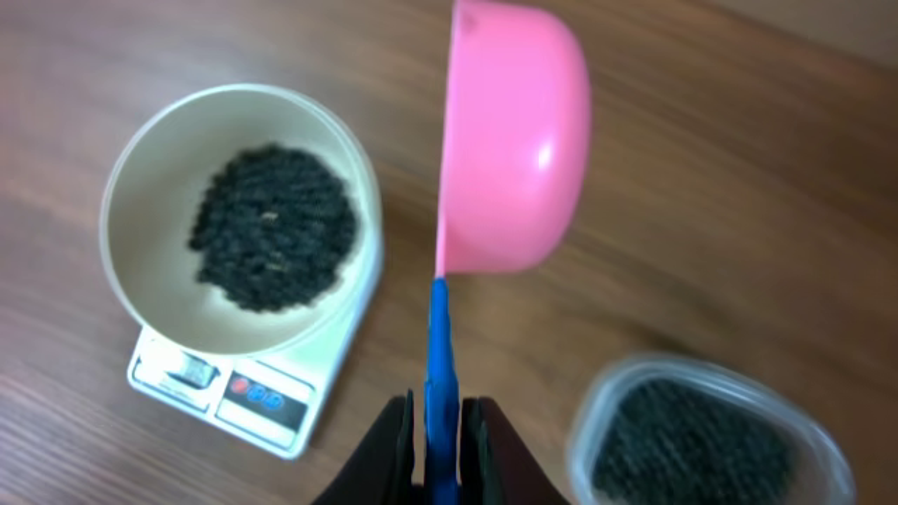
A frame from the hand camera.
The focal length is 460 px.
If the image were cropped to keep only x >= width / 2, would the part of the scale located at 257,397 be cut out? yes
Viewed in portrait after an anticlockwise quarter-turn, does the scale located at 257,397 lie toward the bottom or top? bottom
